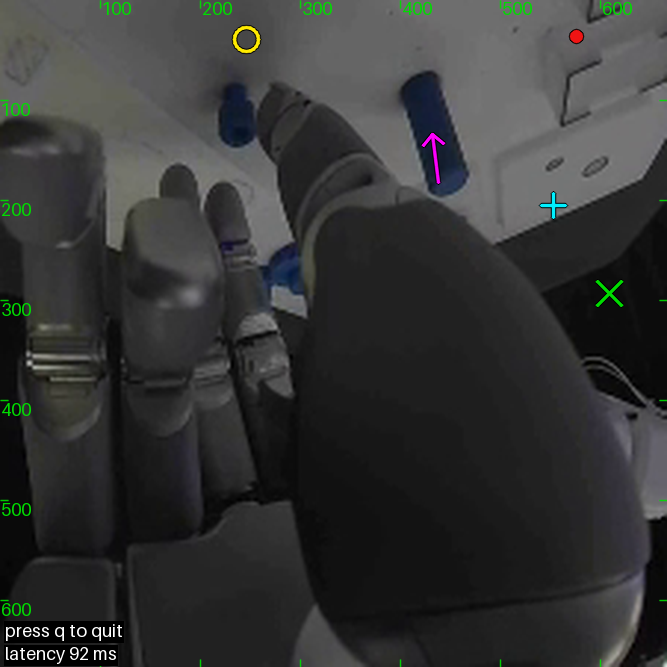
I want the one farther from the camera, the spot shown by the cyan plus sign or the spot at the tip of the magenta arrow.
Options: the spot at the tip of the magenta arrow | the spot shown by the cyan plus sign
the spot shown by the cyan plus sign
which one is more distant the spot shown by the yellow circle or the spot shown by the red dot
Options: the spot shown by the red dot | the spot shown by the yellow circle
the spot shown by the red dot
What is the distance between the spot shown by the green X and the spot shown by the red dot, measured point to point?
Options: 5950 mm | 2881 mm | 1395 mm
1395 mm
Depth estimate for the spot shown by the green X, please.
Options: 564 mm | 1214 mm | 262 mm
1214 mm
